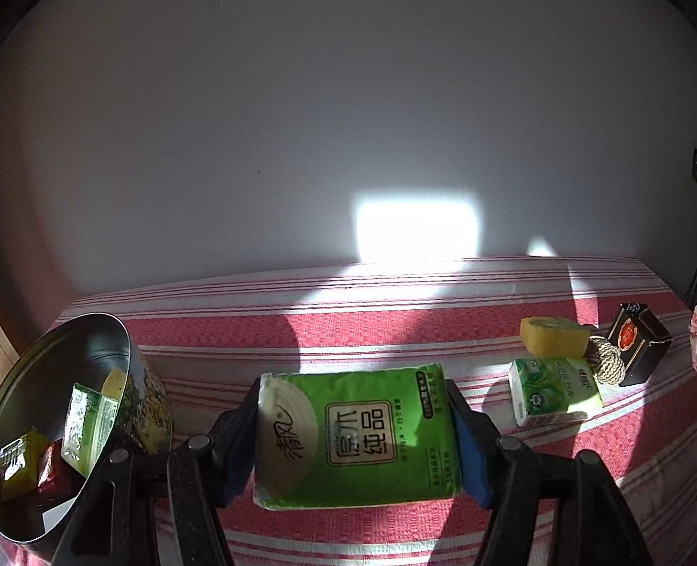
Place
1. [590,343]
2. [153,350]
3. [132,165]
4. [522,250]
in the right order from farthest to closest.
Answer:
1. [522,250]
2. [132,165]
3. [153,350]
4. [590,343]

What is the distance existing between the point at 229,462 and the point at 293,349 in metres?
0.204

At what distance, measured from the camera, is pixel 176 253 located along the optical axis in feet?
1.308

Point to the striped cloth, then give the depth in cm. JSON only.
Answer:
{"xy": [397, 322], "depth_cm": 29.0}

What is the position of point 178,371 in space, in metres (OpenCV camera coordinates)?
(-0.170, 0.084, 0.248)

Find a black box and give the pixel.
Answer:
(638, 346)

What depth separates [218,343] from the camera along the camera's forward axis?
0.925 feet

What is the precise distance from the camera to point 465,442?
77mm

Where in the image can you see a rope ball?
(605,367)

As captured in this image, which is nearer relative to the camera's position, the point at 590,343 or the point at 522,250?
the point at 590,343

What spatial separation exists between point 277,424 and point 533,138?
0.425 metres

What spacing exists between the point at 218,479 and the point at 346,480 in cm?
3.9

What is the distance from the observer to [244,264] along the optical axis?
41.3 cm

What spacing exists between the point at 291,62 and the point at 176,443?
40.0 centimetres

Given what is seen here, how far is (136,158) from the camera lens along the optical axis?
1.030ft

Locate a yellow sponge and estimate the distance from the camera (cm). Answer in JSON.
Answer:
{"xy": [552, 341], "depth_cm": 19.2}

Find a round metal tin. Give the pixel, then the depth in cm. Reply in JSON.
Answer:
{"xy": [144, 399], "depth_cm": 16.4}

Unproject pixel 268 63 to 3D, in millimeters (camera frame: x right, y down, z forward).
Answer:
(-93, -261, 266)

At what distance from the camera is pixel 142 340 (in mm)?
295

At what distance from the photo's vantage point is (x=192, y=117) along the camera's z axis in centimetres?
29.5

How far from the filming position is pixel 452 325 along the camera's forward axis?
0.279 metres

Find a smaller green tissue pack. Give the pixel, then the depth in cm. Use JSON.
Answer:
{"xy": [558, 394], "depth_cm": 16.1}
